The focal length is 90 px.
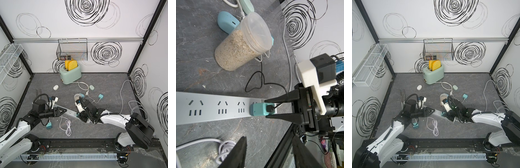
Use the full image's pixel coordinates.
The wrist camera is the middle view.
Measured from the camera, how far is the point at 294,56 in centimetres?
64.9

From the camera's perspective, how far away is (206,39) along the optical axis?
0.740 feet

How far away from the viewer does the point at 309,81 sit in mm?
137

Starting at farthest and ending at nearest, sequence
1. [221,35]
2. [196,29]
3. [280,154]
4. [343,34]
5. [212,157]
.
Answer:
1. [343,34]
2. [280,154]
3. [221,35]
4. [196,29]
5. [212,157]

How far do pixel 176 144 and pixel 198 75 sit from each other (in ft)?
0.359

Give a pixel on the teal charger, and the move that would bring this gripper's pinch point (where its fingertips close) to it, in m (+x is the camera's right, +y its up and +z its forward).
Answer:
[257,109], offset (-0.014, -0.006, 0.132)

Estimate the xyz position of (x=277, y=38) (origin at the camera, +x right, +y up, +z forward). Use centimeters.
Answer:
(10.0, 23.7, 51.4)

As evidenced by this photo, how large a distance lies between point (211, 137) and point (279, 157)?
0.242 meters

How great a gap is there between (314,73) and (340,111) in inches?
5.52

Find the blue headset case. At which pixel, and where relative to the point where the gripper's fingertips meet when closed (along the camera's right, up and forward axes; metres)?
(226, 21), offset (-0.090, 0.192, 0.144)

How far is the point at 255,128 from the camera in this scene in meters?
0.268

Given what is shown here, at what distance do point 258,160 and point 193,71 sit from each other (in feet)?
0.834

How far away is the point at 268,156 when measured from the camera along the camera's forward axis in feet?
0.924

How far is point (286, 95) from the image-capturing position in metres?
0.210

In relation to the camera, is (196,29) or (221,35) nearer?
(196,29)

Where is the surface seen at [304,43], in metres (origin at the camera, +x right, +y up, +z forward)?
(0.332, 0.283, 0.672)

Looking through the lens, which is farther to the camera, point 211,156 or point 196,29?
point 196,29

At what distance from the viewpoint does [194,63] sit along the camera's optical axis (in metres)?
0.199

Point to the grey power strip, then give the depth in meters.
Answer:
(179, 111), 0.149 meters

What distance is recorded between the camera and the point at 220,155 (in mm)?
176
